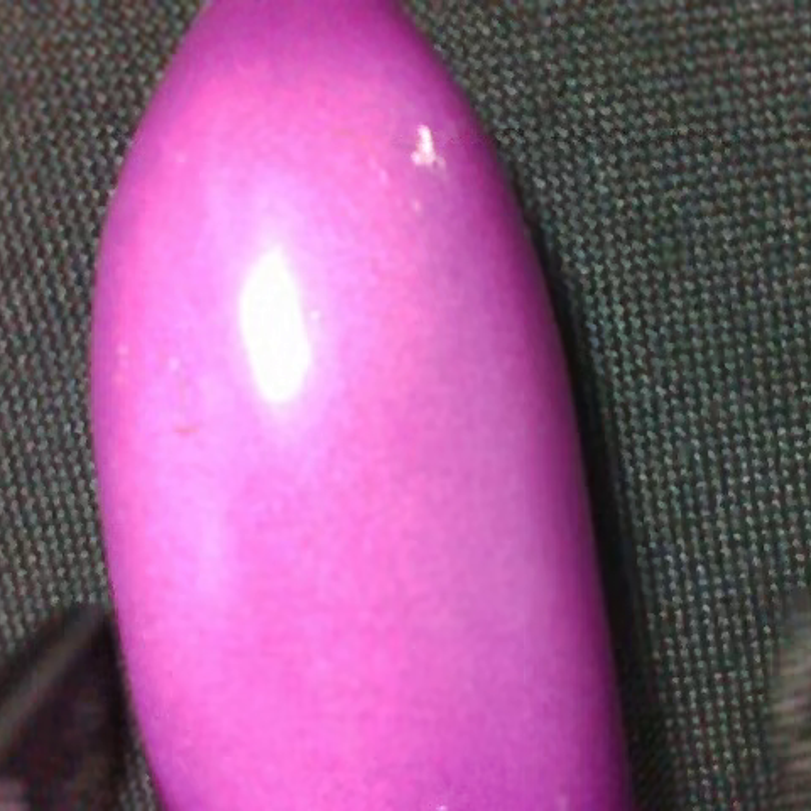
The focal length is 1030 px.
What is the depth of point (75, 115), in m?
0.12
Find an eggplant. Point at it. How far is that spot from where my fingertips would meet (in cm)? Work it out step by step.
Where the fingertips would meet: pixel (440, 663), depth ≈ 12.0 cm
Eggplant: pixel (348, 473), depth ≈ 8.5 cm
Forward = object depth - fingertip depth = 8.5 - 12.0 = -3.5 cm
Right of the fingertips ≈ -0.8 cm
Down from the fingertips ≈ -2.4 cm
Total distance = √(forward² + right² + down²) = √((-3.5)² + (-0.8)² + (-2.4)²) = 4.3 cm
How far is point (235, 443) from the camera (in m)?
0.09
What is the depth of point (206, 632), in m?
0.09
